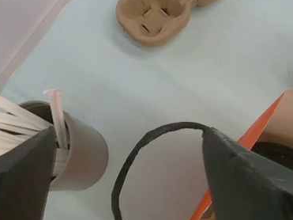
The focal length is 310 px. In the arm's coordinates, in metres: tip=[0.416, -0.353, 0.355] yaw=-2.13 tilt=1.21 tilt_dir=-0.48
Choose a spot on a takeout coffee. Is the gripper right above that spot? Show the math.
Takeout coffee: pixel (287, 157)
Where the gripper would land: (174, 180)
Gap right in the picture: about 0.140 m
Gap up in the picture: about 0.017 m
Picture right, in the arm's axes = (cos(yaw), sin(yaw)) = (cos(-2.13), sin(-2.13)) = (-0.531, -0.848)
Picture up, in the arm's axes = (-sin(yaw), cos(yaw)) = (0.848, -0.531)
Move = gap right * picture right + gap up * picture up = 0.140 * (-0.531, -0.848) + 0.017 * (0.848, -0.531) = (-0.060, -0.128) m
Goal = tip + move = (0.416, -0.353) + (-0.060, -0.128) = (0.356, -0.481) m
Distance to move = sqrt((-0.060)^2 + (-0.128)^2) = 0.141 m
Lined up (within 0.02 m)? 0.141 >= 0.02, so no
